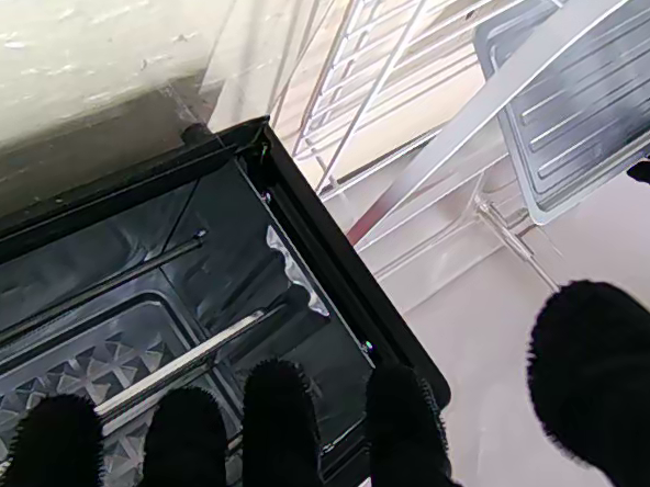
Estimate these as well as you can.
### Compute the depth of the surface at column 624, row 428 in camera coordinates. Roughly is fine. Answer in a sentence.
From the lens, the surface at column 624, row 428 is about 7 cm away.

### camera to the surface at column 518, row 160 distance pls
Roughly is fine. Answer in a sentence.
The camera is separated from the surface at column 518, row 160 by 44 cm.

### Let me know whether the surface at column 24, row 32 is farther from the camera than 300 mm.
no

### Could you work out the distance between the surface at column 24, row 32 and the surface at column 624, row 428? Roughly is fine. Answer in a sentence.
A string stretched from the surface at column 24, row 32 to the surface at column 624, row 428 would measure 20 cm.

